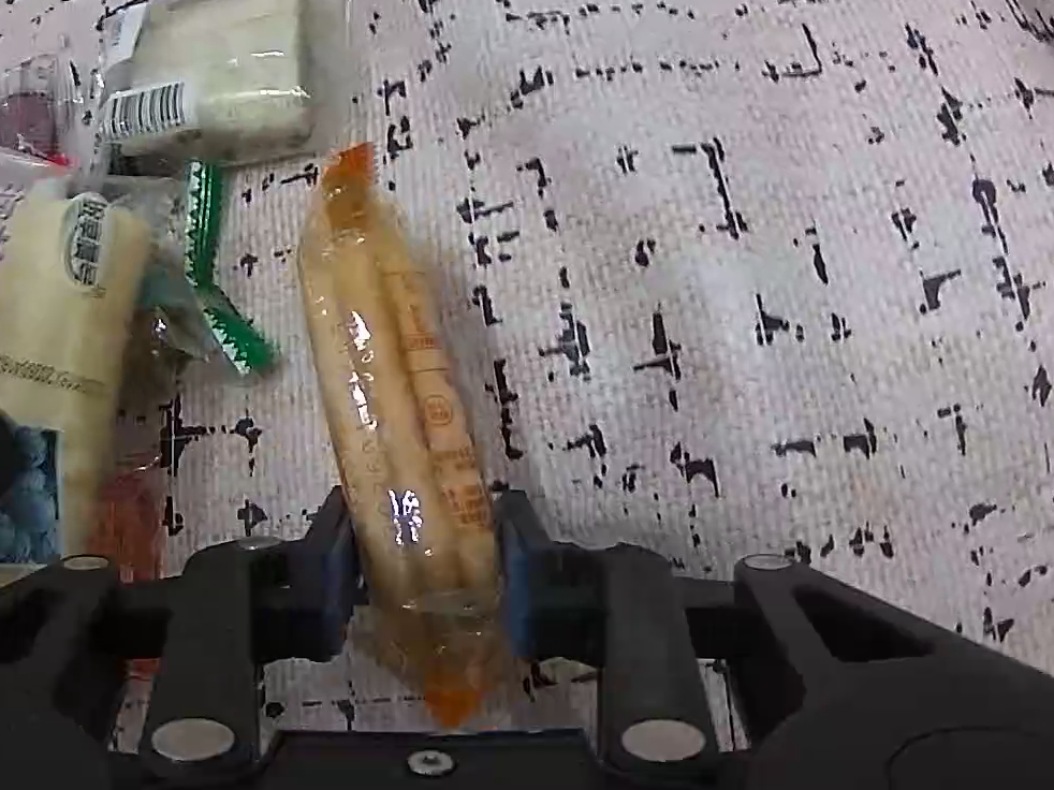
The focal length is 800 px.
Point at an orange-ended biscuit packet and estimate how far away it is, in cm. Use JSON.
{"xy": [397, 384], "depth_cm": 12.5}
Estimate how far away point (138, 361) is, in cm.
19.0
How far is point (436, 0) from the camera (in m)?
0.20
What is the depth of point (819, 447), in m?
0.13
